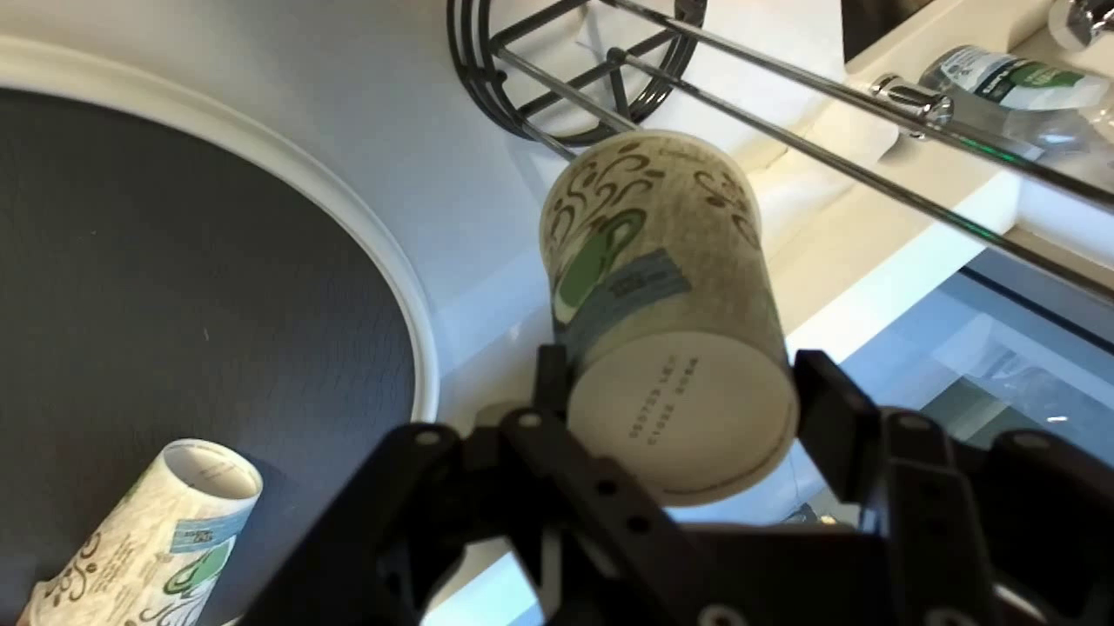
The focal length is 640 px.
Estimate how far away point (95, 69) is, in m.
0.282
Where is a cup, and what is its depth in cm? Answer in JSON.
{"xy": [667, 327], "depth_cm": 15.0}
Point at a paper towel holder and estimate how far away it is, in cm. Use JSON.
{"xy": [485, 92], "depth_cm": 37.9}
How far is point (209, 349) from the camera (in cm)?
37.3
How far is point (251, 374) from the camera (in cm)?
39.5
